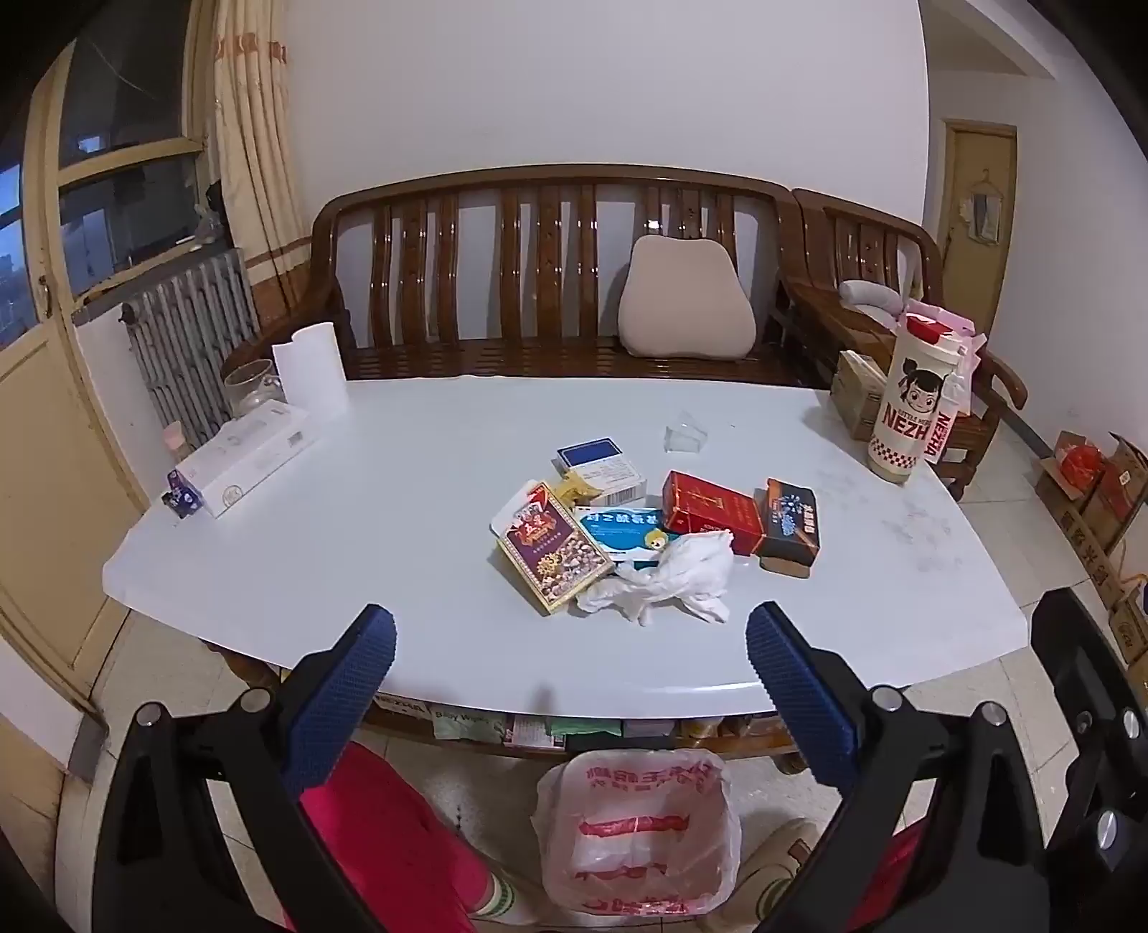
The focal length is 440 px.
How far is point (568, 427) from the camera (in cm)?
52.4
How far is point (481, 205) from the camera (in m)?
1.24
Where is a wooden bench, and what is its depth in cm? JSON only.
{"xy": [559, 288], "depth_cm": 129.2}
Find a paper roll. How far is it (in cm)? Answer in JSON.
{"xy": [311, 370], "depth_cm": 50.7}
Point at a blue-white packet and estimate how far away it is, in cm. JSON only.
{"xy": [621, 532], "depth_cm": 35.5}
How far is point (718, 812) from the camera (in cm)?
41.4
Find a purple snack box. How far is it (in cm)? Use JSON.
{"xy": [552, 546], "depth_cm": 32.1}
